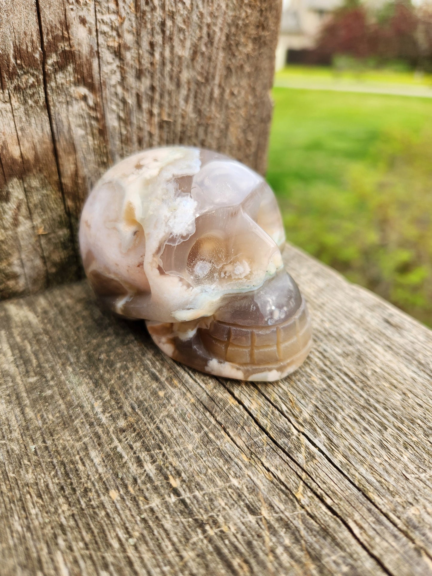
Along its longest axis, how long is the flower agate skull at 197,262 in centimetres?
roughly 7.2 centimetres

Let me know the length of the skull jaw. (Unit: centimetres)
roughly 4.2 centimetres

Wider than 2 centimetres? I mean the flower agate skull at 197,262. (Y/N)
Y

